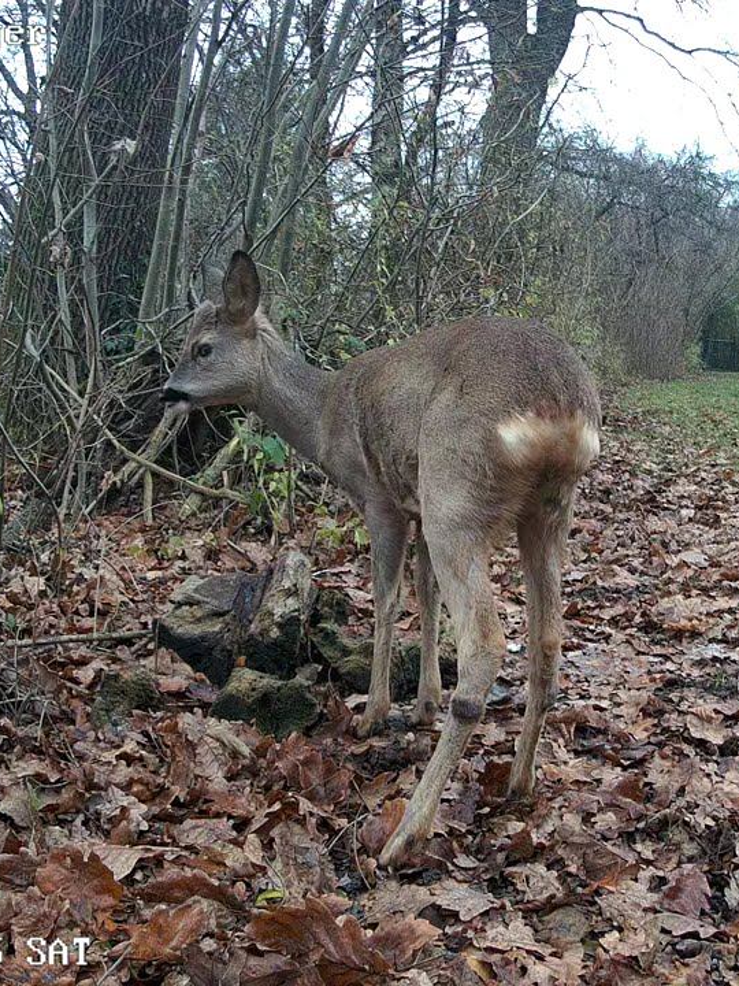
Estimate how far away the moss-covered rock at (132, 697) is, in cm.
434.4
